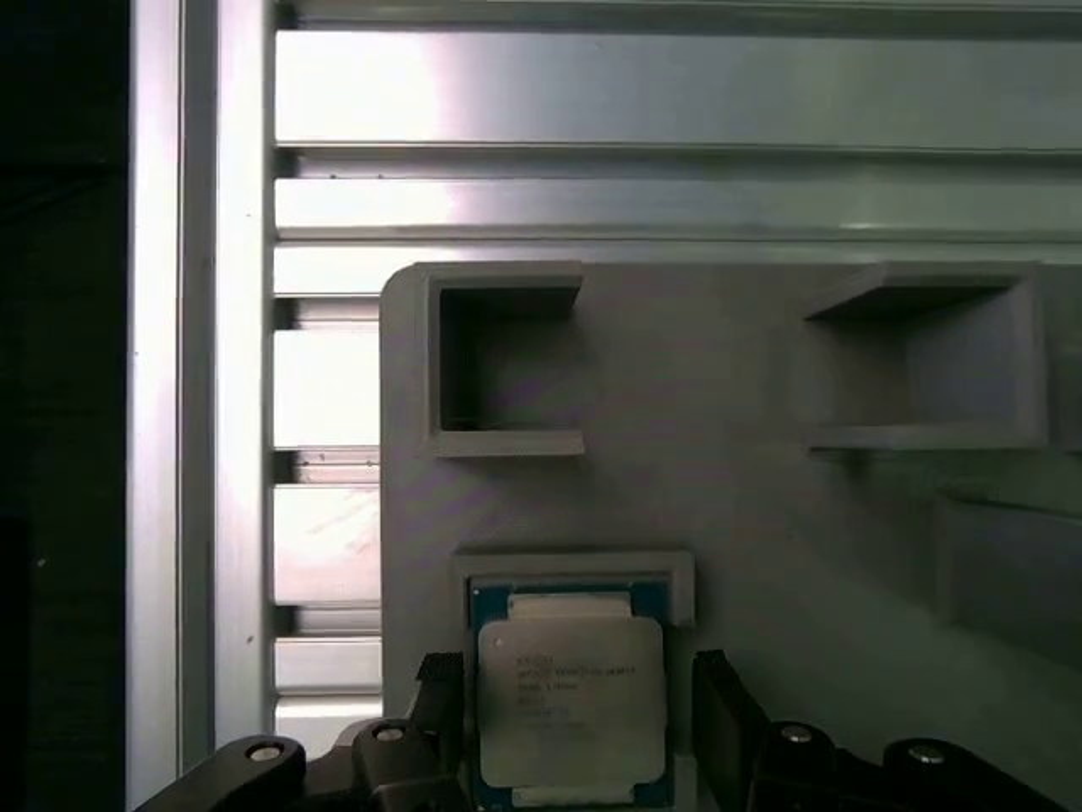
Prompt: Do you know how wide the grey fixture block seen at (934, 351) is?
Response: 4.7 centimetres

Prompt: please estimate depth for the grey fixture block seen at (934, 351)
Response: 16.0 centimetres

